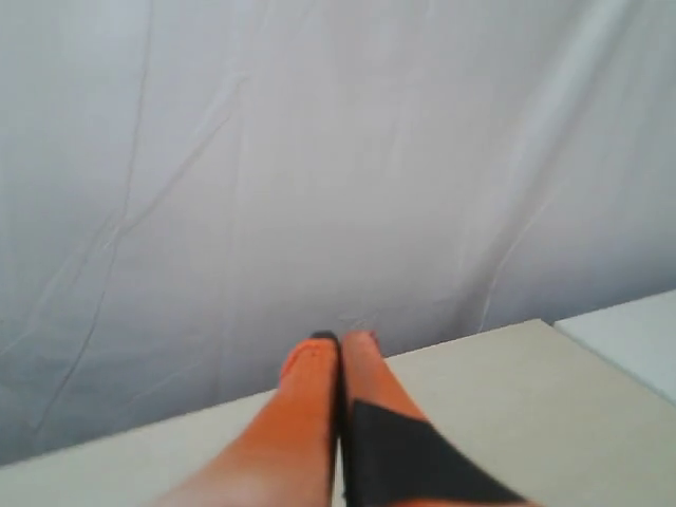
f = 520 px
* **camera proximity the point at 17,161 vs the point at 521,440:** point at 17,161
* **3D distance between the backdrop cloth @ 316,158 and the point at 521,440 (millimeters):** 474
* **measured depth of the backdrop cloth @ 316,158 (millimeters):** 731
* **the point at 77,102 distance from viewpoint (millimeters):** 553
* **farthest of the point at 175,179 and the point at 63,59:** point at 175,179
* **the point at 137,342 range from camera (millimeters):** 719
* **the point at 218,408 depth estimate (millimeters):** 690
